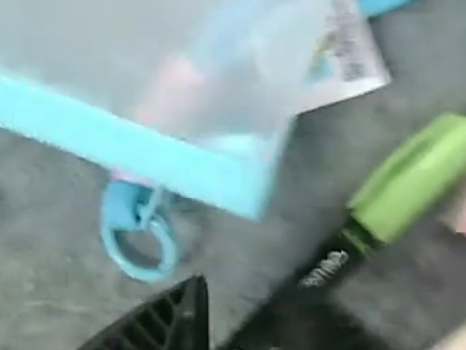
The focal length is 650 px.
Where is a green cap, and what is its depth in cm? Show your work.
Location: (439, 155)
Edge pixels: (400, 148), (443, 194)
Size in the image = sqrt((443 - 400)^2 + (194 - 148)^2) = 63 px
Real size: about 1.7 cm
Depth = focal length * real size / size in the image = 650 * 1.7 / 63 = 17.5 cm
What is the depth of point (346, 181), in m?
0.179
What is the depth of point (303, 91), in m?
0.173
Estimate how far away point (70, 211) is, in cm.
17.3
